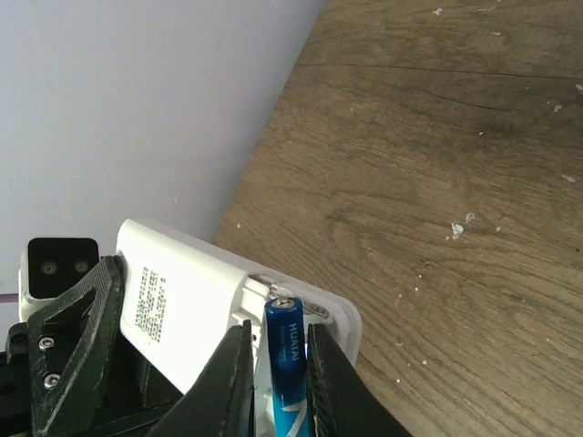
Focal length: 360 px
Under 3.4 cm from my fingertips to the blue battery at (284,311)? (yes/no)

yes

